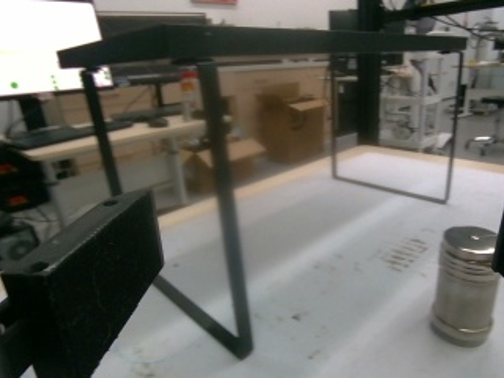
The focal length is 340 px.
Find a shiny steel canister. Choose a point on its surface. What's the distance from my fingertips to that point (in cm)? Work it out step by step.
Where the fingertips would meet: pixel (321, 212), depth ≈ 11.4 cm
Shiny steel canister: pixel (466, 290), depth ≈ 22.9 cm
Ahead = object depth − fingertip depth = 22.9 − 11.4 = 11.5 cm
Right of the fingertips ≈ 10.8 cm
Down from the fingertips ≈ 6.1 cm
Distance = √(ahead² + right² + down²) = √(11.5² + 10.8² + 6.1²) = 16.9 cm
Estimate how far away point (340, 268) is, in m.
0.346
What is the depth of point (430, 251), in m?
0.368
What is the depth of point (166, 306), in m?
0.304
